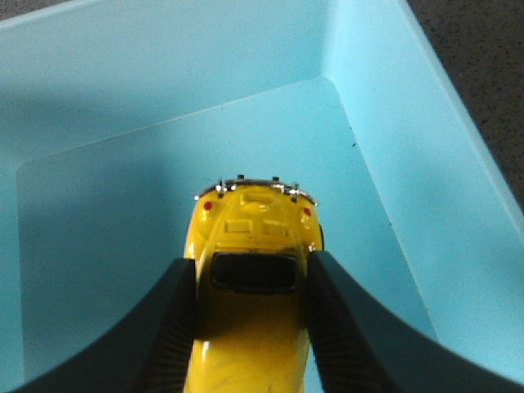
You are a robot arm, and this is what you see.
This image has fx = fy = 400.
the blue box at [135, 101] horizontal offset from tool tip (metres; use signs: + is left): +0.07
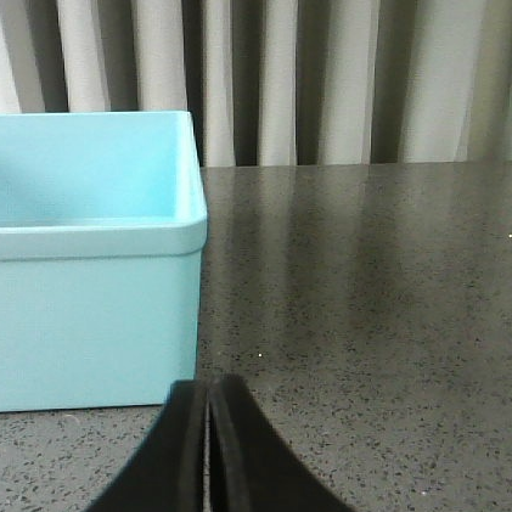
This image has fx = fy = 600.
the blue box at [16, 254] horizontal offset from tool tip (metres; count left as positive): +0.09
